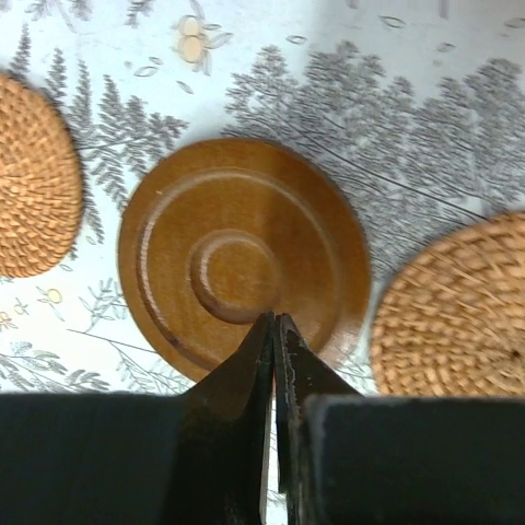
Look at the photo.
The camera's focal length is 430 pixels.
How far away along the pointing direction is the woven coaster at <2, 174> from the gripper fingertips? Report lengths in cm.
7.8 centimetres

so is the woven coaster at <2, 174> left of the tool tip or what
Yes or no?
Yes

